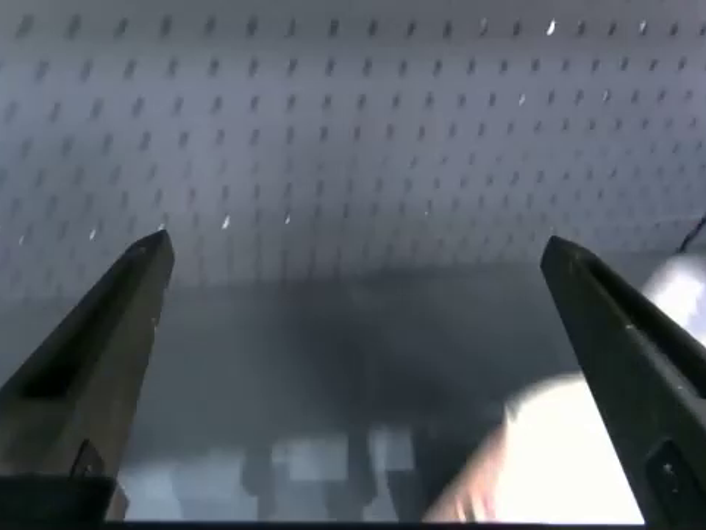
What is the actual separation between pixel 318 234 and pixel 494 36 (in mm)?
212

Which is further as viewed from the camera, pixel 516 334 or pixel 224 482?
pixel 516 334

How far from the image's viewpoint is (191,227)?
410 mm

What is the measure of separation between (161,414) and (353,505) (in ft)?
0.527

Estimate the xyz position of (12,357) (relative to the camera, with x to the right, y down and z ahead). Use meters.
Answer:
(-0.286, 0.077, 0.386)

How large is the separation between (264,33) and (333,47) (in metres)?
0.049

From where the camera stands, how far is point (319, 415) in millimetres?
376

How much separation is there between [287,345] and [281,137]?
17.6cm

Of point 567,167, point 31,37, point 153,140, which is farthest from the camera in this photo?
point 567,167

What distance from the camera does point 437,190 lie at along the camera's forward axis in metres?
0.440

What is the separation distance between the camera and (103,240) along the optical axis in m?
0.401

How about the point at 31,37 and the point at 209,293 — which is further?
the point at 209,293

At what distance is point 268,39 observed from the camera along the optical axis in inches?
12.79

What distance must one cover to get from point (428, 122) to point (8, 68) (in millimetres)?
298

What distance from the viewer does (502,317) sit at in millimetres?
465

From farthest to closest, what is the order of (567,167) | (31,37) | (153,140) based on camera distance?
1. (567,167)
2. (153,140)
3. (31,37)

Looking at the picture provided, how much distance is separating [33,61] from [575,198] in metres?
0.461

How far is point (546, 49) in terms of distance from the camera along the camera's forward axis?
372mm

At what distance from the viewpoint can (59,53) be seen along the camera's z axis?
30.0 cm

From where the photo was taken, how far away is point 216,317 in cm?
43.5

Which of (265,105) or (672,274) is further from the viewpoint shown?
(672,274)

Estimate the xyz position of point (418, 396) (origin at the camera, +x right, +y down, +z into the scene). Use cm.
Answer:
(5.3, 10.8, 39.8)

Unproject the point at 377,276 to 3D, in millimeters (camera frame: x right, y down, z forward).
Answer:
(24, 11, 490)
